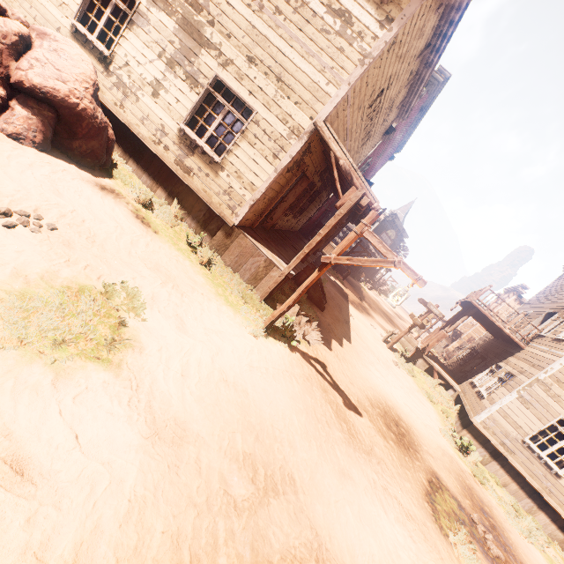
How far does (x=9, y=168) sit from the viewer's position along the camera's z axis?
4309 mm

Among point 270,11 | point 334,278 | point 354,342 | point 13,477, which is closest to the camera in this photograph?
point 13,477

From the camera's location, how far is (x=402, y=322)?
111 ft

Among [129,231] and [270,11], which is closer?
[129,231]

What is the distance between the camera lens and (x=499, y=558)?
244 inches

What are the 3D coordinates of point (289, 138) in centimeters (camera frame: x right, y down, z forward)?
(18, -338, 665)

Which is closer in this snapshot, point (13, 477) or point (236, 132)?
point (13, 477)

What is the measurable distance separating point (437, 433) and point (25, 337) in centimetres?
1180

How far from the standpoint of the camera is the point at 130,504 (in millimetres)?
2279

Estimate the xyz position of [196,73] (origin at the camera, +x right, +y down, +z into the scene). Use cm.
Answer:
(-209, -508, 688)

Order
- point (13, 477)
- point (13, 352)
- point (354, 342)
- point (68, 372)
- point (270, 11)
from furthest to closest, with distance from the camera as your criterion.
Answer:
point (354, 342)
point (270, 11)
point (68, 372)
point (13, 352)
point (13, 477)

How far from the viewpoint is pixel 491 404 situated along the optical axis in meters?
11.3

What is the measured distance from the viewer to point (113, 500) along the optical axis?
7.32 feet

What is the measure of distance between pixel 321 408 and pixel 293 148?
5.77 meters

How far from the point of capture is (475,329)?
34.8m

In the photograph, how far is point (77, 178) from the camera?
550cm

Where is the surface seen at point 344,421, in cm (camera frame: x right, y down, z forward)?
(128, 288, 582)

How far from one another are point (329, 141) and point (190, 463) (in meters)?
6.39

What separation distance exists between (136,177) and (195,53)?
11.1ft

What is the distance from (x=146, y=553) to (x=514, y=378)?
14.5 m

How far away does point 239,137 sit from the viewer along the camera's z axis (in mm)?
6902

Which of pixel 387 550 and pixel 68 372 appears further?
pixel 387 550

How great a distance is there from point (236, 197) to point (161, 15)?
468 cm
